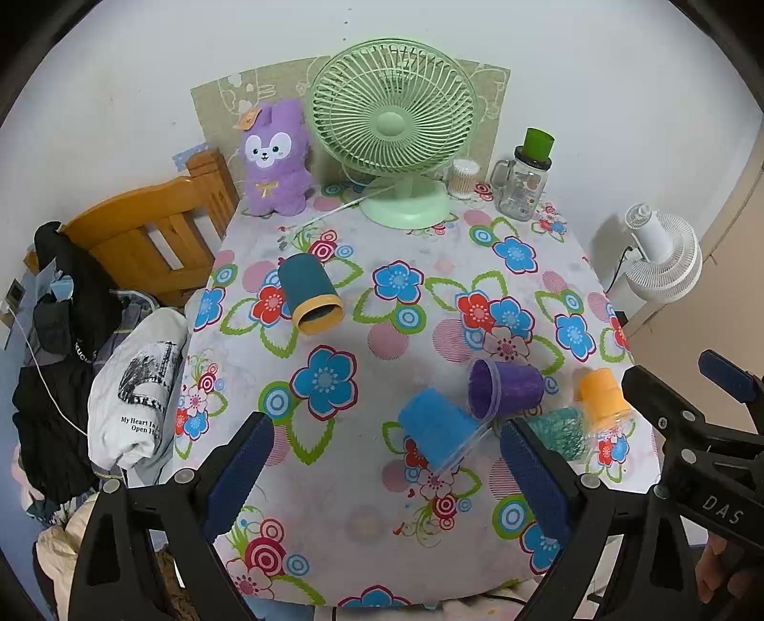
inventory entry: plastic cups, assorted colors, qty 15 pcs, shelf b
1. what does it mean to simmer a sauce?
cook it gently just below boiling
2. Confirm or deny: the dark teal cup seen at (309, 298) is wider than 1 in.
Yes.
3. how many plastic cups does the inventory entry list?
15 pcs
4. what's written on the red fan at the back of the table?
that fan is light green, and i can't see any writing on it
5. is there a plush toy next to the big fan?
yes, there is
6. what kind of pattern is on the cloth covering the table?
flowers, leaves and circles
